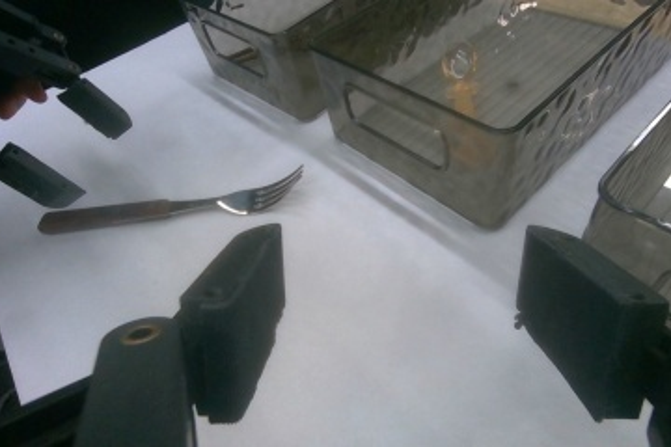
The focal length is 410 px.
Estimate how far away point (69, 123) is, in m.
0.389
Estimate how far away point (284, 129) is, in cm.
33.3
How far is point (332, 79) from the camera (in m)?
0.259
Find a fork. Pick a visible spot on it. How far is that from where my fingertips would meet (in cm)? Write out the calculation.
Where the fingertips would meet: pixel (396, 247), depth ~ 11.2 cm
Fork: pixel (170, 209), depth ~ 28.7 cm
Ahead = object depth - fingertip depth = 28.7 - 11.2 = 17.5 cm
Right of the fingertips ~ -14.7 cm
Down from the fingertips ~ -1.7 cm
Straight-line distance = sqrt(ahead**2 + right**2 + down**2) = sqrt(17.5**2 + (-14.7)**2 + (-1.7)**2) = 22.9 cm
